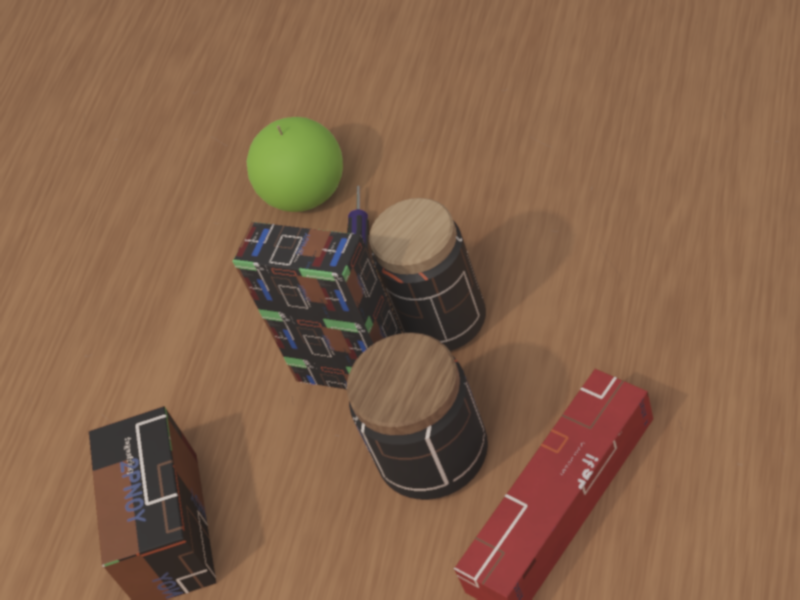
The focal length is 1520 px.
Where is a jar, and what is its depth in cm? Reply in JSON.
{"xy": [417, 416], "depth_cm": 106.3}
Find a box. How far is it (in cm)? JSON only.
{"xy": [150, 507], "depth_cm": 111.2}
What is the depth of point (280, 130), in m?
1.303
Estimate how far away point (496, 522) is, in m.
1.072
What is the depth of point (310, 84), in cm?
145.4
